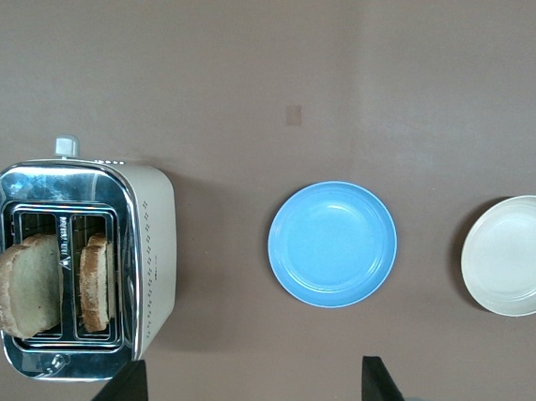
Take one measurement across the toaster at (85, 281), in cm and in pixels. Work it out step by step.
Actual size ≈ 24.6 cm
Edges: (80, 159), (89, 379)
Size in pixels = sqrt((89 - 80)^2 + (379 - 159)^2) = 220 px
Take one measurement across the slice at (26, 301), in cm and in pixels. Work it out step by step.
Actual size ≈ 10.1 cm
Edges: (26, 239), (26, 337)
Size in pixels = 337 - 239 = 98 px
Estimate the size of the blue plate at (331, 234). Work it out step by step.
Actual size ≈ 19.7 cm
Edges: (268, 244), (396, 244)
Size in pixels = 396 - 268 = 128 px
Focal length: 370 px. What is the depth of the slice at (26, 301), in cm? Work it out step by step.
Distance from the camera = focal length * actual size / size in pixels = 370 * 10.1 / 98 = 38.1 cm
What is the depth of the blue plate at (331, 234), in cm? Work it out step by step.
Distance from the camera = focal length * actual size / size in pixels = 370 * 19.7 / 128 = 56.9 cm
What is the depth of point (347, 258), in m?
0.575
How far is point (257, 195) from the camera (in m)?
0.562
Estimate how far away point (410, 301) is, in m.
0.599
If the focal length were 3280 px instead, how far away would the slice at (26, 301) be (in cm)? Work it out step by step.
Distance from the camera = focal length * actual size / size in pixels = 3280 * 10.1 / 98 = 338.0 cm
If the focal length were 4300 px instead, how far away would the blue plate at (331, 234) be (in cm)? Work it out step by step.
Distance from the camera = focal length * actual size / size in pixels = 4300 * 19.7 / 128 = 661.8 cm
